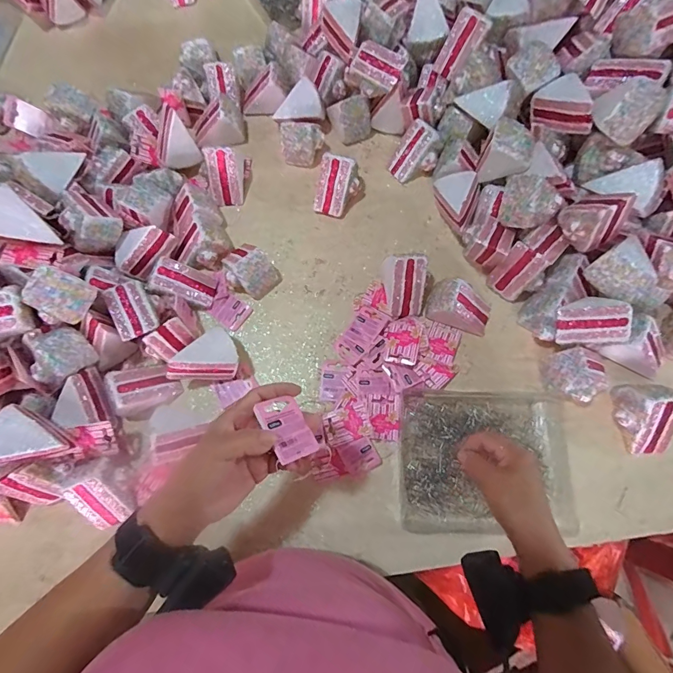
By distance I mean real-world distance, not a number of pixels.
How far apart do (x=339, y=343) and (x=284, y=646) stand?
15.02 inches

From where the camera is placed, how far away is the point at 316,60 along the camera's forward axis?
2.245 ft

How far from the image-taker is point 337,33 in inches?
25.57

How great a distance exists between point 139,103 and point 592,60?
73.6 centimetres

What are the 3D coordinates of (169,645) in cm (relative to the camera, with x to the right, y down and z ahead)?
(-10.3, 19.1, 23.7)

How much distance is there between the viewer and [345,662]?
0.24m

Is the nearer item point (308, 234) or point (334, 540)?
point (334, 540)

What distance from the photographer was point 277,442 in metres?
0.33

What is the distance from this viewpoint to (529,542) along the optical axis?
343 millimetres

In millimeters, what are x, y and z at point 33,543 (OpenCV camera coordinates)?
(-422, 288, 533)

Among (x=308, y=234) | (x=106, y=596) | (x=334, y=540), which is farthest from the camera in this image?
(x=308, y=234)

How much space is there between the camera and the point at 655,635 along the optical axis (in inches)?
43.31

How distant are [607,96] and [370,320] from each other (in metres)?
0.45

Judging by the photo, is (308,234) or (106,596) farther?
(308,234)

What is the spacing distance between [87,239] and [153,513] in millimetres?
415

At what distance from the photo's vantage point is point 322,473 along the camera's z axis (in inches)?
20.71

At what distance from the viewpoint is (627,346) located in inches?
20.21

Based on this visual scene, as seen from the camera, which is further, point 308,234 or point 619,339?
point 308,234

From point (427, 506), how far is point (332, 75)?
73.1cm

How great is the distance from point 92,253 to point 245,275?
0.780ft

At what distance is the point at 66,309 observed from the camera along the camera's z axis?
48.6 cm

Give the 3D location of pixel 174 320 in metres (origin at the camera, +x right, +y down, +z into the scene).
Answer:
(-0.216, -0.022, 0.512)

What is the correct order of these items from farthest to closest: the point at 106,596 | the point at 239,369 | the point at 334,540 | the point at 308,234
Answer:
the point at 308,234
the point at 239,369
the point at 334,540
the point at 106,596
